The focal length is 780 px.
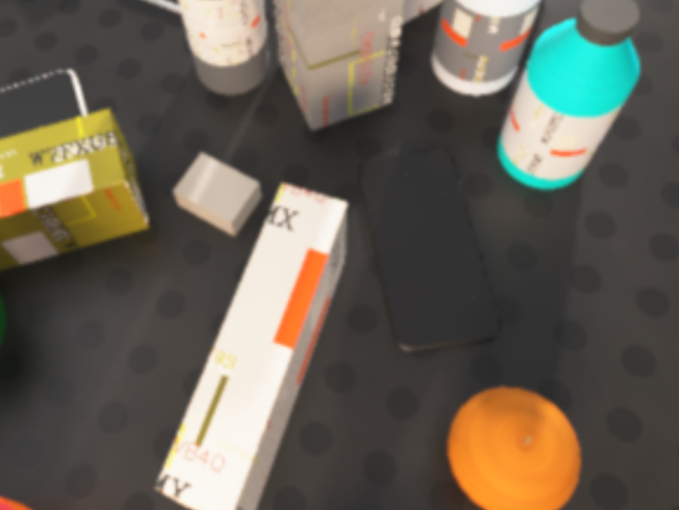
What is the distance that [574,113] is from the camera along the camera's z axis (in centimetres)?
48.2

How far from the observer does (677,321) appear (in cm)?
54.0

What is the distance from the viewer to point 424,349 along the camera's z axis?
52.5 centimetres

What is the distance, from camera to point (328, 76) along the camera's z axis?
530 millimetres

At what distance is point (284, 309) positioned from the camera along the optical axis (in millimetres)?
436

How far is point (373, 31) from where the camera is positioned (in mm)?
504

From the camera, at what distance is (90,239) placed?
1.783 ft
